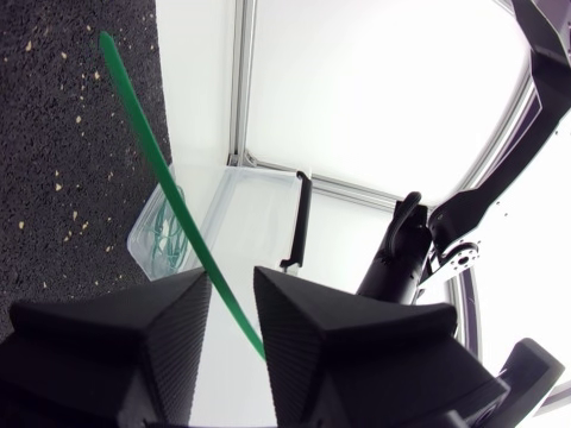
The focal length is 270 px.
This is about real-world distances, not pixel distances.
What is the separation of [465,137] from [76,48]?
851 millimetres

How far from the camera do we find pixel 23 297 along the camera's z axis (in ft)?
0.352

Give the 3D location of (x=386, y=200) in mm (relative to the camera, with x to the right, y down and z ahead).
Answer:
(326, -40, 831)

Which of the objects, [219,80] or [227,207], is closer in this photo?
[227,207]

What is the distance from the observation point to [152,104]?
0.771 ft

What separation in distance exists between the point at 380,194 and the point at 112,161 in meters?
0.790

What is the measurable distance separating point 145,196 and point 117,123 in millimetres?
110

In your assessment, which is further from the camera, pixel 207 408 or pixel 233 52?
pixel 233 52

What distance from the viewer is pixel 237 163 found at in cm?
77.3

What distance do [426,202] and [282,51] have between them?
67.2cm

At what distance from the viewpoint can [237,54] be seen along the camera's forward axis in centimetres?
52.6

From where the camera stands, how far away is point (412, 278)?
0.764 ft

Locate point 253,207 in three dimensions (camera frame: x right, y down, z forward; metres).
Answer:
(-0.034, -0.007, 0.291)

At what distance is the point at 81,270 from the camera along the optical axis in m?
0.177

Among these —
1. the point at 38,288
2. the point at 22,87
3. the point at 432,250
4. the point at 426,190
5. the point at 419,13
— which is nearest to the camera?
the point at 22,87

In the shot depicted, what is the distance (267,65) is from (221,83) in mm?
145

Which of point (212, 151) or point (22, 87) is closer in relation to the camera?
point (22, 87)

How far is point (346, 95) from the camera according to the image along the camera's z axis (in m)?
0.618

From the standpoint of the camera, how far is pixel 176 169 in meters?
0.324

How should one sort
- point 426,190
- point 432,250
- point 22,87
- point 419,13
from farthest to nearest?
point 426,190
point 419,13
point 432,250
point 22,87

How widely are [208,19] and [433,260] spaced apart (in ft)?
1.498

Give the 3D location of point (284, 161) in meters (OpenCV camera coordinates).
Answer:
(0.000, -0.159, 0.810)

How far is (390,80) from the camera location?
0.564 metres
